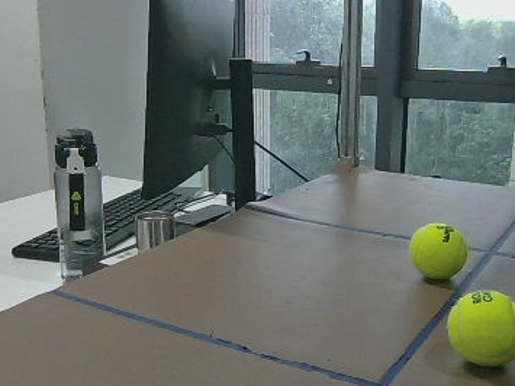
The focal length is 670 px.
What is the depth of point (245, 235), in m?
0.970
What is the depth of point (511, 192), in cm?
123.8
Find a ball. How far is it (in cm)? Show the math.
Pixel: (486, 325)
Opposite edges: (487, 290), (487, 366)
Size in pixels = 366 − 290 = 76 px
Actual size ≈ 6.5 cm
Distance = focal length × actual size / size in pixels = 670 × 6.5 / 76 = 57.3 cm
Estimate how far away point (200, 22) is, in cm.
117.1
